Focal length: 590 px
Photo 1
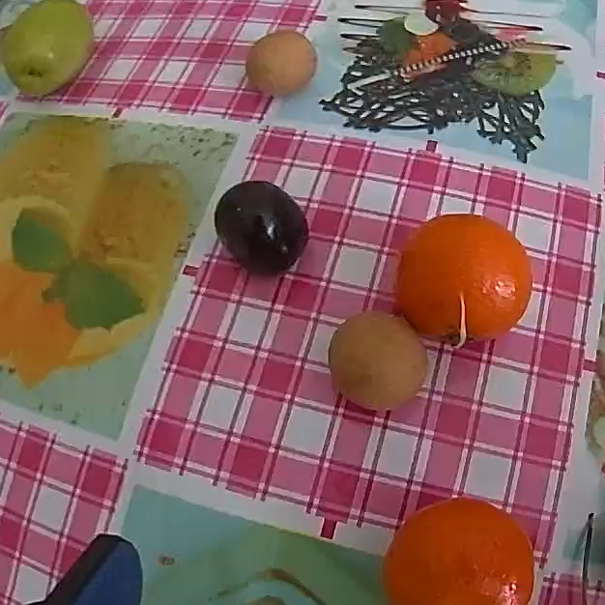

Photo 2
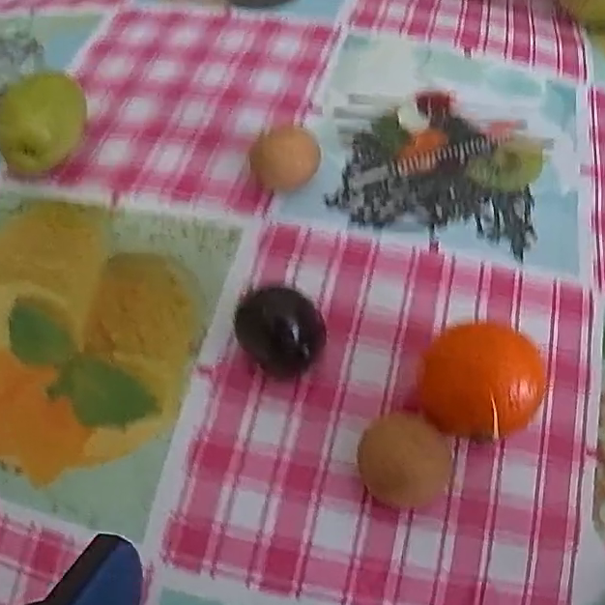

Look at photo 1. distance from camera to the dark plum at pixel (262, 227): 6.2 in
